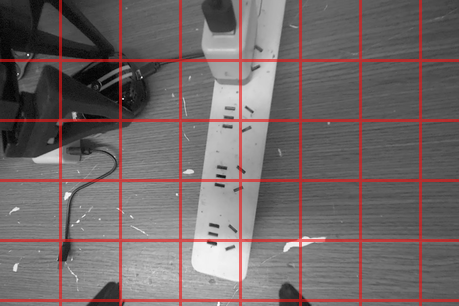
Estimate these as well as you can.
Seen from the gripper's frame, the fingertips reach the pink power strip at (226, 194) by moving 1cm right, 0cm up and 8cm forward.
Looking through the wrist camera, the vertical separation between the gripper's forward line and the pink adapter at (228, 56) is 9cm up.
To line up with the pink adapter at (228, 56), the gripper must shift right.
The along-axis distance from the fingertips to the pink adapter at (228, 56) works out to 8cm.
